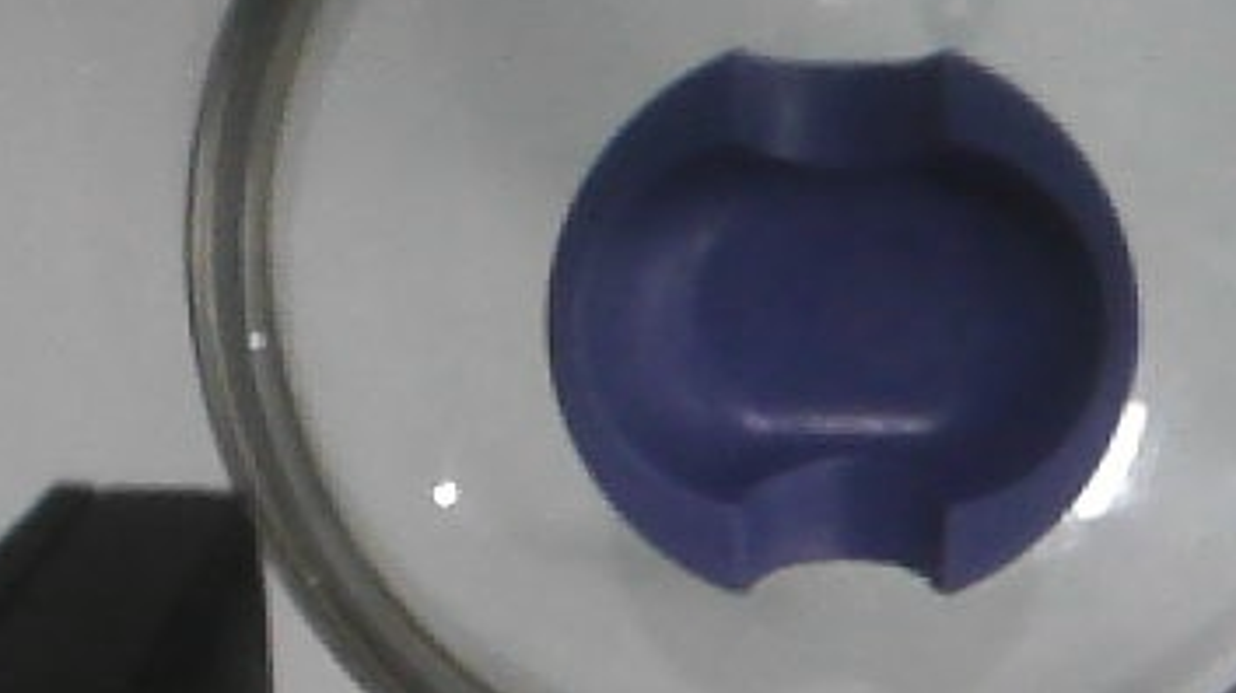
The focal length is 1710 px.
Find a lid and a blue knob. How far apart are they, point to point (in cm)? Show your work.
Lid: pixel (856, 236), depth ≈ 18.6 cm
Blue knob: pixel (852, 316), depth ≈ 18.6 cm
Difference in the image plane ≈ 0.9 cm
Depth difference = 18.6 - 18.6 = 0.0 cm
Total distance = sqrt(difference in the image plane^2 + depth difference^2) = sqrt(0.9^2 + 0.0^2) = 0.9 cm
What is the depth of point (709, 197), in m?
0.182
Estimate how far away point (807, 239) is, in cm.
18.6
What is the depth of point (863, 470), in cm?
18.5
